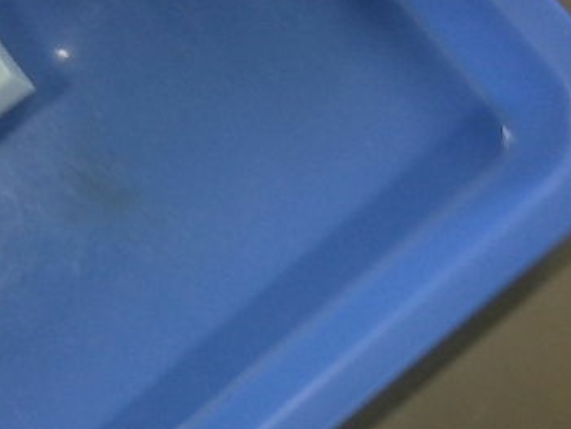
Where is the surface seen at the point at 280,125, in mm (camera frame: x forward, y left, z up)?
(241, 2, 28)

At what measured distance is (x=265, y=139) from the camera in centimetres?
24.1

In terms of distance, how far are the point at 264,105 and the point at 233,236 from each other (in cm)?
4.3

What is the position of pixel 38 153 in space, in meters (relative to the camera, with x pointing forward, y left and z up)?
(0.243, 0.079, 0.020)

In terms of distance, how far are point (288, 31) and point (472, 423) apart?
5.31 inches

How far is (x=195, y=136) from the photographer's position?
0.241 metres

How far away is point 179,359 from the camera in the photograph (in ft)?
0.787

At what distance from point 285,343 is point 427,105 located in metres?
0.087

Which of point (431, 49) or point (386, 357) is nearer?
point (386, 357)

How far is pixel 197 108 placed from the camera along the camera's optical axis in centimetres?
24.2

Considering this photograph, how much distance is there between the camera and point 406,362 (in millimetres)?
208

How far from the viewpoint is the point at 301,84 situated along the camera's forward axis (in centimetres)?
24.1

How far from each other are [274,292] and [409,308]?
0.049m

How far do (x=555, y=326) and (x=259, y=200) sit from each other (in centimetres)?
10.0

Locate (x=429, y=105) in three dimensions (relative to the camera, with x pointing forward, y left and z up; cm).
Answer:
(23.9, -4.5, 3.4)

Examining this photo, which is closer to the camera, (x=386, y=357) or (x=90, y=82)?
(x=386, y=357)

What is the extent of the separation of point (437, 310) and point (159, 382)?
0.091 meters

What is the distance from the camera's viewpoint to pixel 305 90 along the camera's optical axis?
24.1cm

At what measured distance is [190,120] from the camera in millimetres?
242

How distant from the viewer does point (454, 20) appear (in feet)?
0.752

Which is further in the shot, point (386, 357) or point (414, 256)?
point (414, 256)
